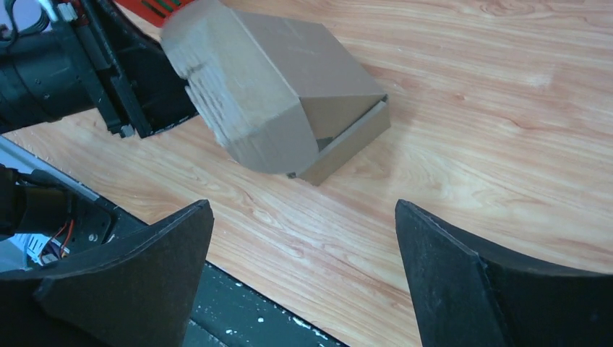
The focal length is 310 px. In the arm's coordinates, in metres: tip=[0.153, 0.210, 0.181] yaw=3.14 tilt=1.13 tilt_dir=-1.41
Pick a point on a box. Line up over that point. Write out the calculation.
Box: at (290, 101)
Where the gripper would land: (357, 227)
Gap right in the image ≈ -0.013 m
Gap up in the image ≈ 0.072 m
Image right, in the arm's axes = (cos(yaw), sin(yaw)) = (cos(3.14), sin(3.14)) = (-1.000, 0.002)
Image up, in the arm's axes = (-sin(yaw), cos(yaw)) = (-0.002, -1.000)
Move = gap right * image right + gap up * image up = -0.013 * (-1.000, 0.002) + 0.072 * (-0.002, -1.000) = (0.013, -0.072) m
Goal = tip + move = (0.153, 0.210) + (0.013, -0.072) = (0.166, 0.138) m
Length of the move = sqrt(0.013^2 + (-0.072)^2) = 0.073 m
Lined up to begin with (within 0.02 m)? 0.073 >= 0.02, so no
